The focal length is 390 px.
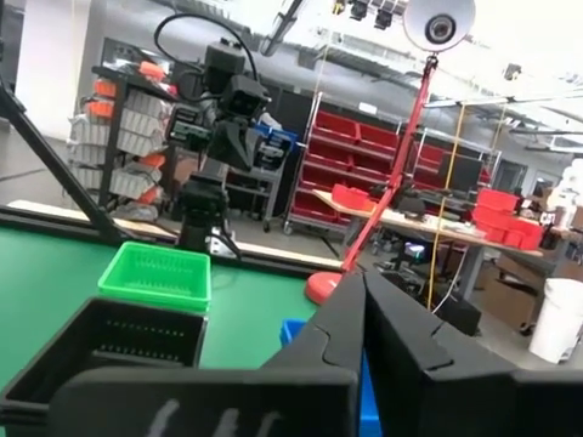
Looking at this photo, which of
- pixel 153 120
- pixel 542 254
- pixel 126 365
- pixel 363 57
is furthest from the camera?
pixel 363 57

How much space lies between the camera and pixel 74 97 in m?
4.589

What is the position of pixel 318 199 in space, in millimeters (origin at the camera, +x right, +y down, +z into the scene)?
(352, -235, 4936)

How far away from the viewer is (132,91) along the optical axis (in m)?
2.588

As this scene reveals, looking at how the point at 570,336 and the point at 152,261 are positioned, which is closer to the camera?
the point at 152,261

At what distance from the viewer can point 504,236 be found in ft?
9.446

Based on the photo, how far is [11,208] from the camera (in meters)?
0.730

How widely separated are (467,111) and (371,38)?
5.252 feet

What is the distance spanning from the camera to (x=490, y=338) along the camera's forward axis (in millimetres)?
3100

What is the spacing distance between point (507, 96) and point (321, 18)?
8.160 ft

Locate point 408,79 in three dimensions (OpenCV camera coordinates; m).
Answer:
(1.516, -1.793, 4.971)

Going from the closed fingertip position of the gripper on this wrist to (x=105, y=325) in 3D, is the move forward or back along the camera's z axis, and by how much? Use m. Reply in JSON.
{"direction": "forward", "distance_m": 0.283}

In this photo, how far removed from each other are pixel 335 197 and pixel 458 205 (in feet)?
4.612

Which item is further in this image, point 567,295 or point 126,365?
point 567,295

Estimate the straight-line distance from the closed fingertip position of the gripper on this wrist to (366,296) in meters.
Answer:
0.020

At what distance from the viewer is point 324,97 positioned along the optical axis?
487.5 centimetres

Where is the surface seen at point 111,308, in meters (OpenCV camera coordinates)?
(-0.173, 0.087, 0.391)

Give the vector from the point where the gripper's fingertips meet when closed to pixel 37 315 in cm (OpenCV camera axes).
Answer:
(-30.2, 8.9, 34.9)

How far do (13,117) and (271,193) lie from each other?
4.110m

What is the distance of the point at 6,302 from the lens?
0.468 meters

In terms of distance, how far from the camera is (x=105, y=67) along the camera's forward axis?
2440 millimetres

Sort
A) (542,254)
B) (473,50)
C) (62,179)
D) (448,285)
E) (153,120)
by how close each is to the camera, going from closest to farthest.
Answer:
(62,179), (153,120), (542,254), (448,285), (473,50)

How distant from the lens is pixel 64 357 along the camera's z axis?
13.31 inches

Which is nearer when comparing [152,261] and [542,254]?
[152,261]

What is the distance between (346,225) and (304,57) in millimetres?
2156

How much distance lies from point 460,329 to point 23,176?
4.380m

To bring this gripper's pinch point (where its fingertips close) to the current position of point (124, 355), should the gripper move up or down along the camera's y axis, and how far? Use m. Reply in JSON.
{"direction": "down", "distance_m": 0.114}
